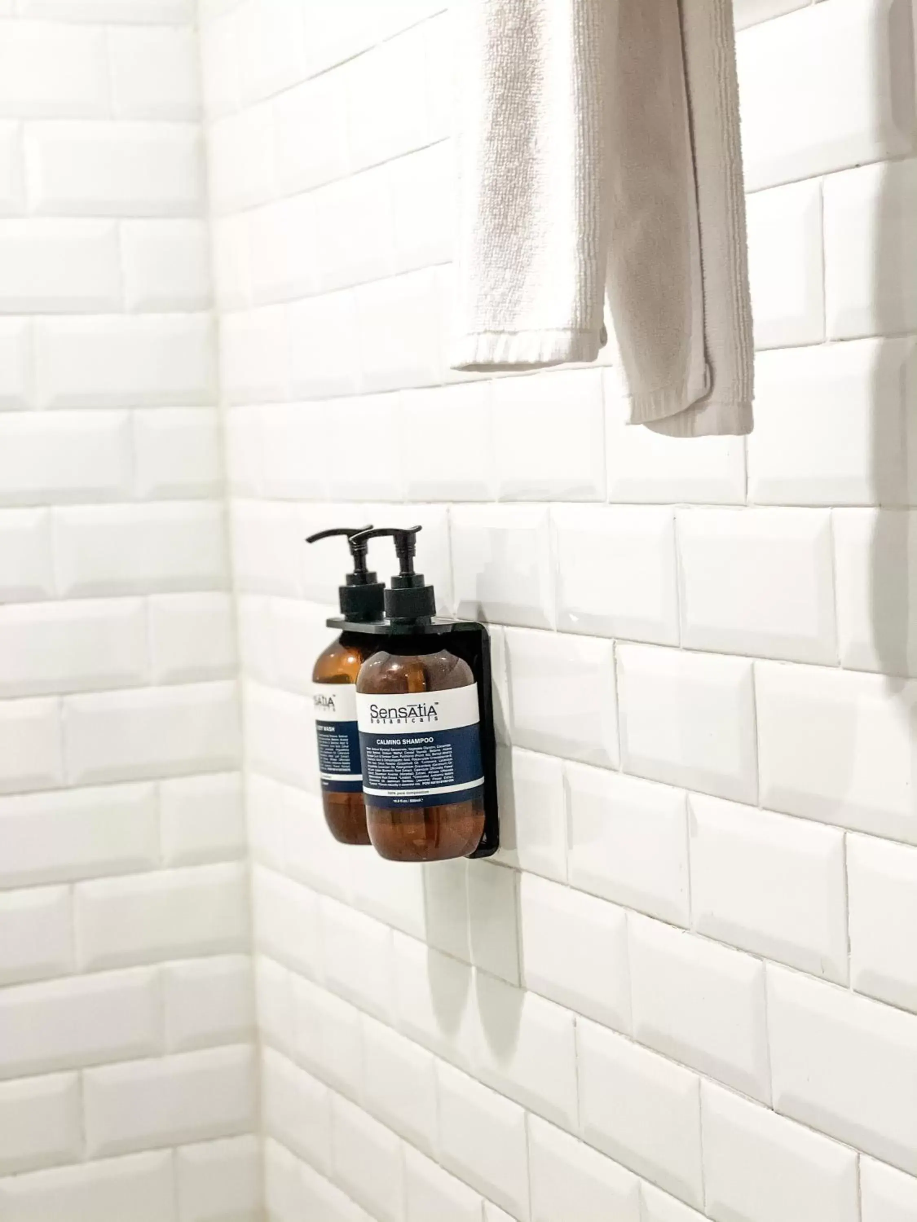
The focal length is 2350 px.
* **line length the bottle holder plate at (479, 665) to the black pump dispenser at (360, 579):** 0.1 m
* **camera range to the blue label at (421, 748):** 1.4 m
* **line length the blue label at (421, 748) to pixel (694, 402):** 0.3 m
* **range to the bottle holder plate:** 1.5 m
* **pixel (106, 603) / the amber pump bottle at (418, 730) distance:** 0.5 m
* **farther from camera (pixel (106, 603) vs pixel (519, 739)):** pixel (106, 603)
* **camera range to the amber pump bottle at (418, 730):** 1.4 m
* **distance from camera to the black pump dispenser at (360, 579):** 1.5 m
